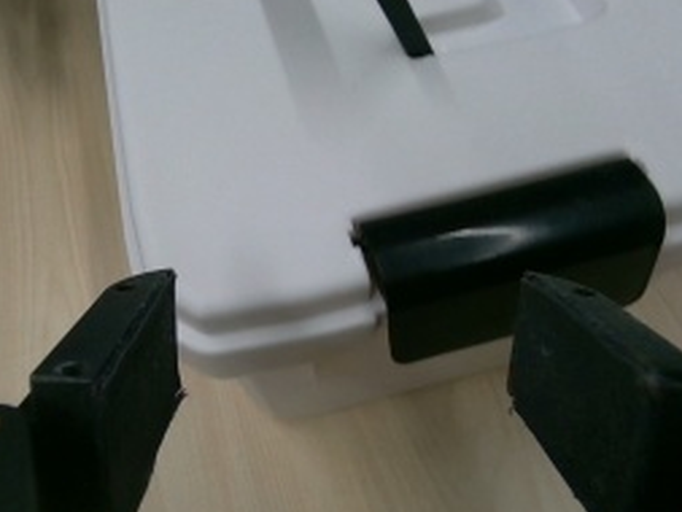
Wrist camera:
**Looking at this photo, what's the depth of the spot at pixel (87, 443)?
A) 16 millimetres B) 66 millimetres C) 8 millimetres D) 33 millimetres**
B

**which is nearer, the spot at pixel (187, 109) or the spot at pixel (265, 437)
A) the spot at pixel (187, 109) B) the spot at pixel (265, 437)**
A

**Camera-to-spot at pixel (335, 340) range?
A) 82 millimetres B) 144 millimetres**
B

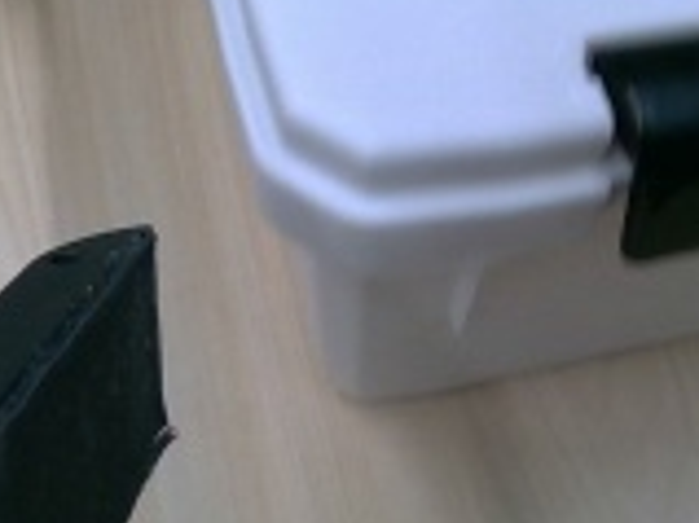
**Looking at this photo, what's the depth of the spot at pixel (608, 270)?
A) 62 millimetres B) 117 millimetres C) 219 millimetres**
C

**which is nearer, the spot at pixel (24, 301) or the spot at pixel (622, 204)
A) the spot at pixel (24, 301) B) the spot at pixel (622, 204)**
A

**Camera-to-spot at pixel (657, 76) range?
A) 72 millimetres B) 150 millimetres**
B

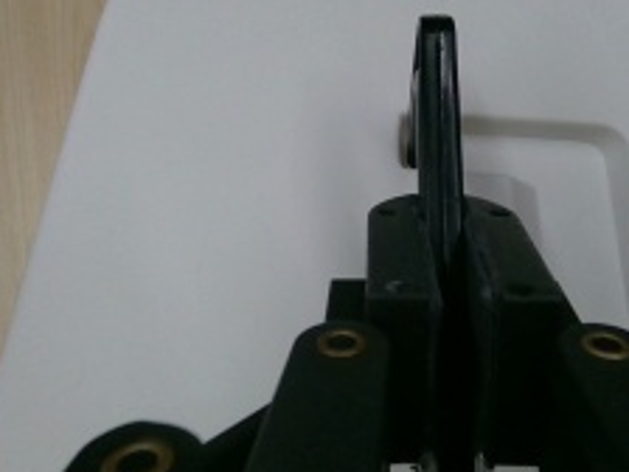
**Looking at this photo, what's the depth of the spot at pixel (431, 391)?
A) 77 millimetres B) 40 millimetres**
A

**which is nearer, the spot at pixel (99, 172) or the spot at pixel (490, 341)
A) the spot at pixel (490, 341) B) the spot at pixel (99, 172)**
A

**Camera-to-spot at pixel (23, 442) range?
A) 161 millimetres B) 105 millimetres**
B

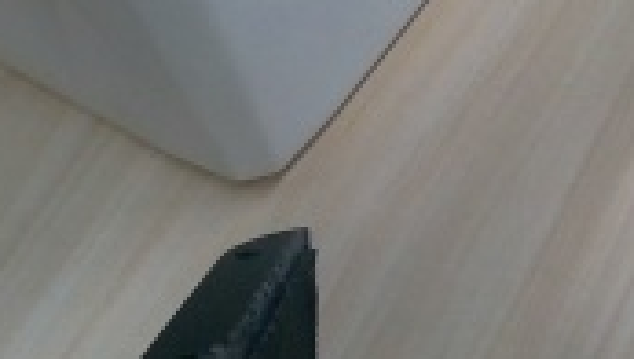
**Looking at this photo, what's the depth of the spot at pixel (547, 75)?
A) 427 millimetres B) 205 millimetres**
B

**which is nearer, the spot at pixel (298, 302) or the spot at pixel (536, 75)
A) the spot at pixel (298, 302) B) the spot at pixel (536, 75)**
A

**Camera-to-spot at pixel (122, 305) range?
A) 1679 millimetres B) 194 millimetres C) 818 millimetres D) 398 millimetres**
B

